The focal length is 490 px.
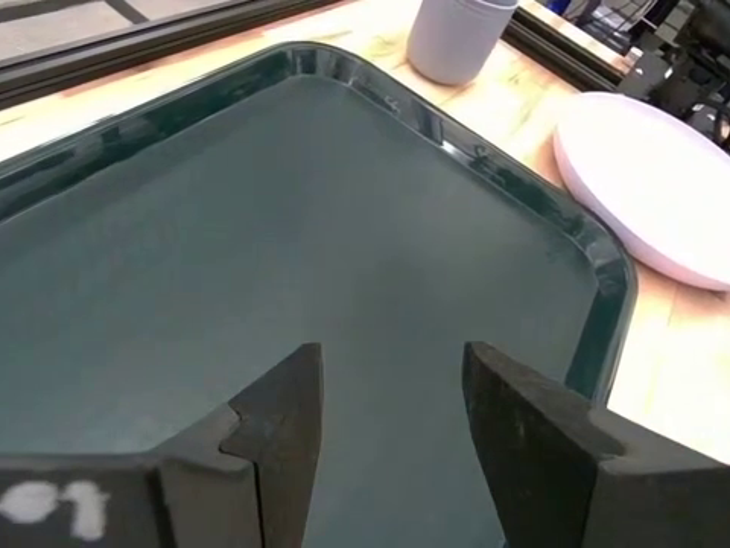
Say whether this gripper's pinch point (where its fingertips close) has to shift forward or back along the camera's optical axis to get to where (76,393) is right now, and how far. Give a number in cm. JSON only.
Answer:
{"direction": "forward", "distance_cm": 12.0}

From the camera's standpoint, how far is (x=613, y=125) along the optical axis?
0.545 metres

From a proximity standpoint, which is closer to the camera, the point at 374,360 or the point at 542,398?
the point at 542,398

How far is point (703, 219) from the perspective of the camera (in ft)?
1.726

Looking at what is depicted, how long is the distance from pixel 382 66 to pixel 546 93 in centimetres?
21.4

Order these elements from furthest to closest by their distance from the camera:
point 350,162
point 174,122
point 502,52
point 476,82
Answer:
1. point 502,52
2. point 476,82
3. point 350,162
4. point 174,122

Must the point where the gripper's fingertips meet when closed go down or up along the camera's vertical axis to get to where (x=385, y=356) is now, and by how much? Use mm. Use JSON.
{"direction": "down", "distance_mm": 29}

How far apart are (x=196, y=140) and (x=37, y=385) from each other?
201 millimetres

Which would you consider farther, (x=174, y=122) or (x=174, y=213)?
(x=174, y=122)

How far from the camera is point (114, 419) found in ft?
0.747

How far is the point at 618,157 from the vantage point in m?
0.543

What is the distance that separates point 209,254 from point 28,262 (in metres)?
0.096

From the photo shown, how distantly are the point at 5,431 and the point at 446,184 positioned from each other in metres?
0.339

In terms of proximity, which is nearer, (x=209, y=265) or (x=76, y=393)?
(x=76, y=393)

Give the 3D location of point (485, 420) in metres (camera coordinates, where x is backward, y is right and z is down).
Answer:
(-0.092, 0.023, 0.027)

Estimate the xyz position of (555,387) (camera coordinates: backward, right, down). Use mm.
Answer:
(-83, 32, 19)

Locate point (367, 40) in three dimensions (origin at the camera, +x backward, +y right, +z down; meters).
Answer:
(-0.534, 0.002, -0.253)

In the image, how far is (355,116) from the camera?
43.4 centimetres

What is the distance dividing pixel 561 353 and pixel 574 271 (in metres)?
0.086

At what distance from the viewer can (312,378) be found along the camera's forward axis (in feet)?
0.291

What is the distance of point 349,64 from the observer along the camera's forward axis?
44.7 centimetres

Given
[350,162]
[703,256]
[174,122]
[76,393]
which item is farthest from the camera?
[703,256]

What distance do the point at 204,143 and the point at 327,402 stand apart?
211 mm

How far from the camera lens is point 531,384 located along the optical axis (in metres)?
0.083

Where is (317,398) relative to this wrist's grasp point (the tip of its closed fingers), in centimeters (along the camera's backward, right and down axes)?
(1.8, -1.7, 0.3)

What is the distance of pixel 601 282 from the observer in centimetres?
40.0

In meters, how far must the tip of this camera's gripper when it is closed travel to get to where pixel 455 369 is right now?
0.209
